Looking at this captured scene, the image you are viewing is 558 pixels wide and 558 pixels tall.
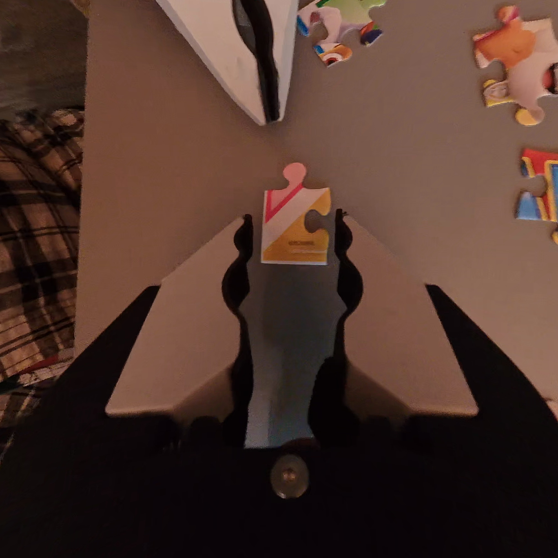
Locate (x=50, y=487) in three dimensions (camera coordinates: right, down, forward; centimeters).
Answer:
(-3.5, 3.2, 5.6)

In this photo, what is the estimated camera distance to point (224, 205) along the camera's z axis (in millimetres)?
175

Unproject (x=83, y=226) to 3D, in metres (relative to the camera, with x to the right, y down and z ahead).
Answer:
(-0.115, -0.033, 0.198)

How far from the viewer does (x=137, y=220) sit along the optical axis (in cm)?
18.8

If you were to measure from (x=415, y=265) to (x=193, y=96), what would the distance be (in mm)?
153

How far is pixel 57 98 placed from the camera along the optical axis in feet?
3.78

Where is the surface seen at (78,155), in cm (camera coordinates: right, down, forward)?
(-19.0, -12.0, 31.3)

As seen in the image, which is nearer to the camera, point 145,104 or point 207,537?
point 207,537

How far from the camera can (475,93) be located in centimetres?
14.3

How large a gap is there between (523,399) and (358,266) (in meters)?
0.05

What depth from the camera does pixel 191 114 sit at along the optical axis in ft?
0.60

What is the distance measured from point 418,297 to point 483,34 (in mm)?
146

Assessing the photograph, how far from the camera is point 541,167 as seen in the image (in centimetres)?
13.5

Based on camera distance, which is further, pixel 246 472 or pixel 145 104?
pixel 145 104

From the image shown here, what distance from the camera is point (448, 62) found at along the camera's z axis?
14.6cm

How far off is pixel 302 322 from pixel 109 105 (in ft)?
0.58

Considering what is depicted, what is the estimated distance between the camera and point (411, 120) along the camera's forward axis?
5.92 inches

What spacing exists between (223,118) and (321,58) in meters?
0.06

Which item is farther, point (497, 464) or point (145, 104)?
point (145, 104)

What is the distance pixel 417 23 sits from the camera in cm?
15.0

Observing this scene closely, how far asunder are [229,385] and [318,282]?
95 millimetres
